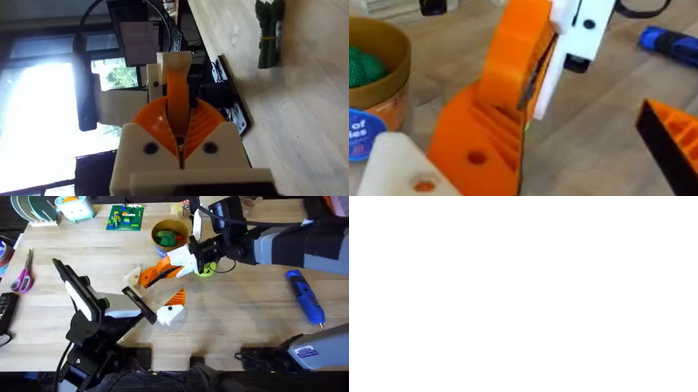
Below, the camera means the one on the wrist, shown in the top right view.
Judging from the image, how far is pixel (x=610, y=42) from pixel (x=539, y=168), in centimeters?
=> 33.6
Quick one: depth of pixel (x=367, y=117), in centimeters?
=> 30.9
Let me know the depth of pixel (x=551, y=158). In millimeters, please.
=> 404
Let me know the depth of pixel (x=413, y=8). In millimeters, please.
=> 603
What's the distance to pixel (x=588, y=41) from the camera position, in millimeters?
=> 245
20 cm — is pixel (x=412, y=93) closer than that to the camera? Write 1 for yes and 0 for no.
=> 0
